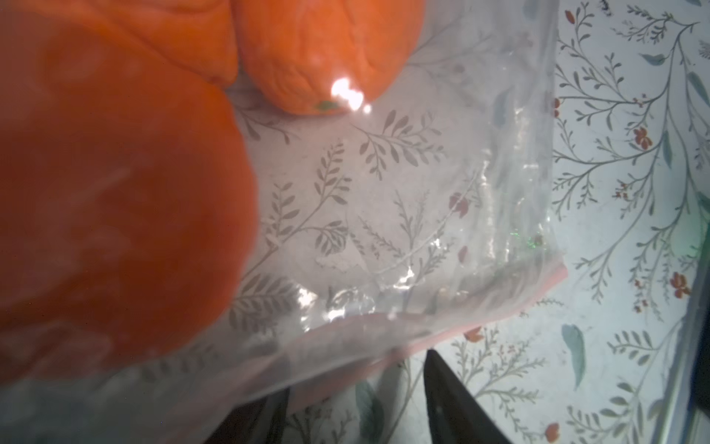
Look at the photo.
The left/right displacement of the orange at x=309, y=43 relative to the tool tip is 1.6 cm left.
On the wrist cam picture, the orange at x=309, y=43 is away from where the fingers aim, vertically, by 10.0 cm up.
Along the gripper's pointing direction, the orange at x=309, y=43 lies ahead of the fingertips by 4.0 cm.
